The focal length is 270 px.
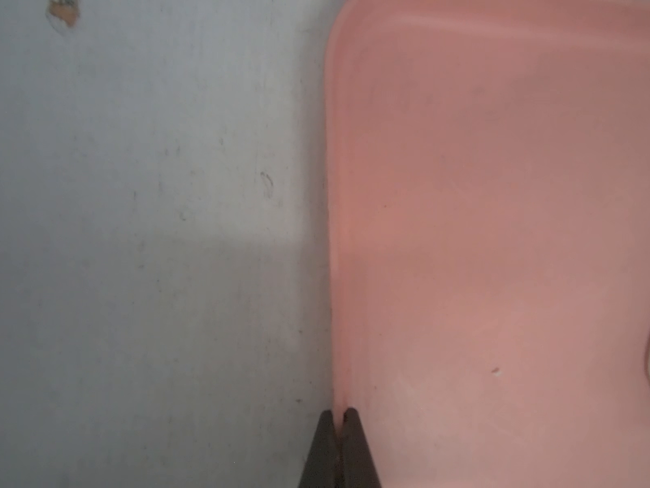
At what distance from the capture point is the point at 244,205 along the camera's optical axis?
0.315 feet

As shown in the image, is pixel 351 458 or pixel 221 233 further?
pixel 221 233

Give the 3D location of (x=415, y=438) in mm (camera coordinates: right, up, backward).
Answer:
(35, -71, -105)

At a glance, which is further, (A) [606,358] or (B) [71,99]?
(A) [606,358]

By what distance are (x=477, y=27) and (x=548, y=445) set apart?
156 mm

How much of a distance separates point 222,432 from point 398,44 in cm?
14.8

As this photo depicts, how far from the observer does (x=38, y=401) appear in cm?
8.3

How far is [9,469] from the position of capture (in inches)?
3.16

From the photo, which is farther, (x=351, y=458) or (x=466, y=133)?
(x=466, y=133)

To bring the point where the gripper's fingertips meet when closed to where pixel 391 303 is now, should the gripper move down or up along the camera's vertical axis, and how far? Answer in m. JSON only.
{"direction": "up", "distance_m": 0.032}

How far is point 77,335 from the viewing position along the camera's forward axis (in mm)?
86

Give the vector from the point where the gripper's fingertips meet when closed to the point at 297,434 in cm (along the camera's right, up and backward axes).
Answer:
(-0.7, -1.1, -0.4)

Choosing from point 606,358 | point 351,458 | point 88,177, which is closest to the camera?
point 351,458

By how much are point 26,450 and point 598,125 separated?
9.33 inches

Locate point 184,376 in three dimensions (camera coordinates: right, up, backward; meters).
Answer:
(-0.048, -0.043, -0.091)

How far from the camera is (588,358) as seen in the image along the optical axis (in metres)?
0.112

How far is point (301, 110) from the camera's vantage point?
0.327 feet

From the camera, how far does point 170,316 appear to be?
0.091m

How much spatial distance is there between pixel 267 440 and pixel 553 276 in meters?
0.125

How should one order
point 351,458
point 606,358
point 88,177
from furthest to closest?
point 606,358 → point 88,177 → point 351,458

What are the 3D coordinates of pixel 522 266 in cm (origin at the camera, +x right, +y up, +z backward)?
(7.7, -0.8, -10.9)

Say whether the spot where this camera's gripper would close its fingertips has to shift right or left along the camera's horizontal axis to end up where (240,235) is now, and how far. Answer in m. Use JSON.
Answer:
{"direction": "left", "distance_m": 0.027}

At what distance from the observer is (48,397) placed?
0.273 ft

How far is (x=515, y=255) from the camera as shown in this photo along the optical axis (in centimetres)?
10.8

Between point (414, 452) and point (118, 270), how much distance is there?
12.5 centimetres

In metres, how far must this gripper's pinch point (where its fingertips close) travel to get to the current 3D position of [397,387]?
0.033

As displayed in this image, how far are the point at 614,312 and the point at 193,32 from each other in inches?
7.50
